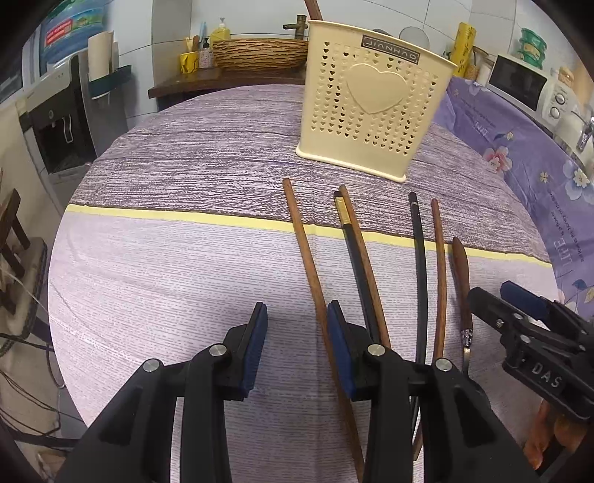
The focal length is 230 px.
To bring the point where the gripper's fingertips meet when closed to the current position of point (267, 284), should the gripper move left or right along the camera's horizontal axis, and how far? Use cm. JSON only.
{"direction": "left", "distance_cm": 1.9}

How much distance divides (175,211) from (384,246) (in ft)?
0.578

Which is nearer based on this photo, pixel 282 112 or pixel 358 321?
pixel 358 321

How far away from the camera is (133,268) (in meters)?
0.135

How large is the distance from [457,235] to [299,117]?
28.6cm

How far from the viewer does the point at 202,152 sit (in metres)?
0.232

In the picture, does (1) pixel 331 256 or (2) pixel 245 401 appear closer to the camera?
(2) pixel 245 401

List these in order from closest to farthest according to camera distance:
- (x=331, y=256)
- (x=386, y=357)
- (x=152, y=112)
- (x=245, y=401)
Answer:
(x=386, y=357) < (x=245, y=401) < (x=331, y=256) < (x=152, y=112)

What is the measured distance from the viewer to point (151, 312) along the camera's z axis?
0.119m

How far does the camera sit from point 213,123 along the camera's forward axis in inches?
11.36

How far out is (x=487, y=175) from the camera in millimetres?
324

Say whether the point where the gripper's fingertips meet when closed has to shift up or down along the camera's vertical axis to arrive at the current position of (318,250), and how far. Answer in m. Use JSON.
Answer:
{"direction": "up", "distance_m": 0.034}

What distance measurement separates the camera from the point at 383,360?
0.224 ft

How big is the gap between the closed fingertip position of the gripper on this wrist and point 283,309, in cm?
0.9

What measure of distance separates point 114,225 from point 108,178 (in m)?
0.098

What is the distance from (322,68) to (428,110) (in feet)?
0.356

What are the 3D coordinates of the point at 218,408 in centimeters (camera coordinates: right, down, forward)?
(-2.4, 4.8, 5.3)

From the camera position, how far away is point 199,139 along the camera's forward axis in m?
0.255

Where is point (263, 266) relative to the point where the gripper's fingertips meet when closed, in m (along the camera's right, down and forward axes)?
(-0.023, -0.023, 0.021)

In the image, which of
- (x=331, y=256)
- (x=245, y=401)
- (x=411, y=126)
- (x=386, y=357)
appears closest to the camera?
(x=386, y=357)

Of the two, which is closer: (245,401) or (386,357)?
(386,357)

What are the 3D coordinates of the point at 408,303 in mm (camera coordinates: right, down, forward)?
(78, 38, 145)

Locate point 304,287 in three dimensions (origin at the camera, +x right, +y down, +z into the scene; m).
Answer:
(0.004, 0.025, 0.145)

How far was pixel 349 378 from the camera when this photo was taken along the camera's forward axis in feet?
0.216

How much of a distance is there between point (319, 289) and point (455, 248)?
0.450 feet

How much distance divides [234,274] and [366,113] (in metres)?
0.189

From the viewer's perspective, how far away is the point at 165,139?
0.251 meters
